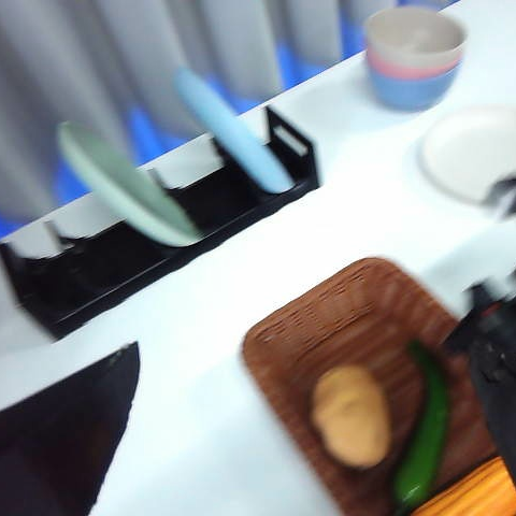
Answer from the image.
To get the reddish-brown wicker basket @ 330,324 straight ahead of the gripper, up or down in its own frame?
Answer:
down
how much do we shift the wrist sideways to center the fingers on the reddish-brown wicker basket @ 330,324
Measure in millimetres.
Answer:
26 mm right
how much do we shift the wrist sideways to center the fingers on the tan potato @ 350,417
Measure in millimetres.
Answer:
38 mm right
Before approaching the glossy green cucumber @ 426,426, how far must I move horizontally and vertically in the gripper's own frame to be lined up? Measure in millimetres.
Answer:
108 mm right / 227 mm down
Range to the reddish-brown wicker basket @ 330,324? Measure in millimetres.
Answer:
540 mm
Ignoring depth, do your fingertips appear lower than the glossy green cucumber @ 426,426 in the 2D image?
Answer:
no
